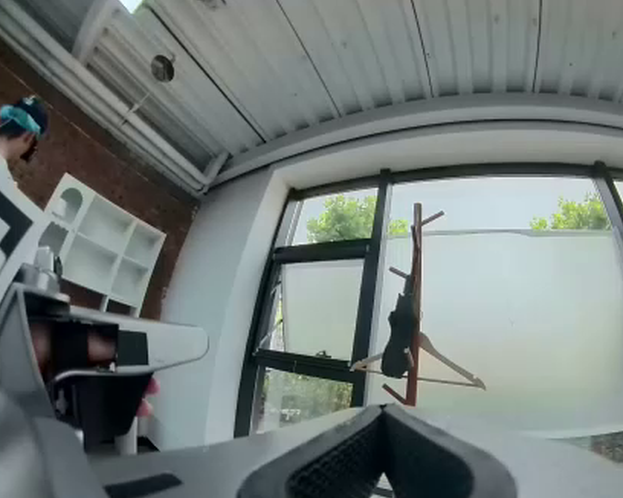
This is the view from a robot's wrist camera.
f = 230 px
Operator: Compute the depth of pixel 269,139 in camera coordinates. In cm, please.
Robot: 219 cm
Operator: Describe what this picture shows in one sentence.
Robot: A tilted wide-angle view from a gripper shows a room with a corrugated ceiling, large dark-framed windows, a wooden coat stand with a hanger, a white shelf unit by a brick wall, and part of a person at the left edge.
Operator: Compute the depth of pixel 490,303 in camera coordinates. In cm, please.
Robot: 97 cm
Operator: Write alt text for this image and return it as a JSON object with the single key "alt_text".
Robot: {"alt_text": "Gripper-camera view of a bright room with a wooden coat stand by large windows and white shelves near a brick wall"}
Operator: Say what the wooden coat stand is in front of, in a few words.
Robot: A large dark-framed window
